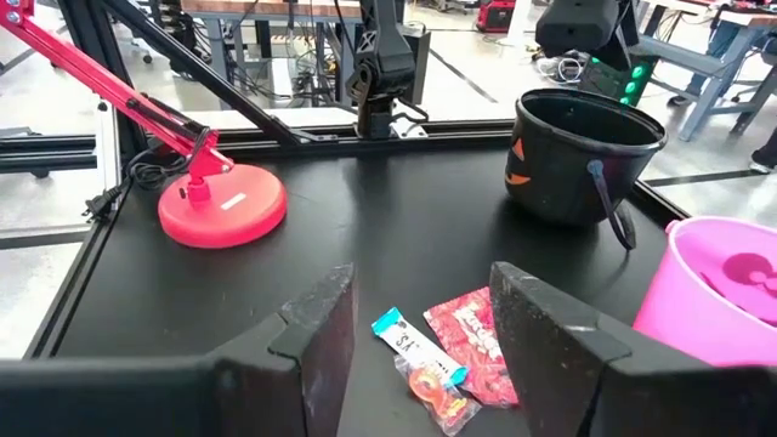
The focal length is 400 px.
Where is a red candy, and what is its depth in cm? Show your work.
Position in the image: (459, 319)
Opposite edges: (455, 299), (482, 402)
Apparent size = √((482 - 455)² + (402 - 299)²) = 106 px
Actual size ≈ 9.9 cm
Distance = focal length · actual size / apparent size = 400 · 9.9 / 106 = 37.4 cm
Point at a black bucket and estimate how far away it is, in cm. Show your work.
Position in the image: (589, 181)
Opposite edges: (512, 143), (635, 178)
Apparent size = √((635 - 512)² + (178 - 143)²) = 128 px
Actual size ≈ 14.5 cm
Distance = focal length · actual size / apparent size = 400 · 14.5 / 128 = 45.3 cm
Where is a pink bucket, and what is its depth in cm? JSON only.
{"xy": [708, 311], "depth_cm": 28.6}
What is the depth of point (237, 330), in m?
0.358
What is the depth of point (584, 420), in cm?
6.6
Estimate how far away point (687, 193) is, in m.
2.311
